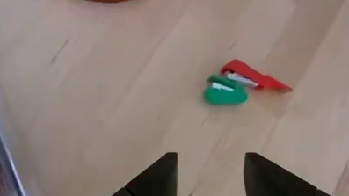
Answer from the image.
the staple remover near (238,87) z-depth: 27.4 centimeters
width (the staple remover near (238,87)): 2.5 centimeters
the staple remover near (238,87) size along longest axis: 3.9 centimeters
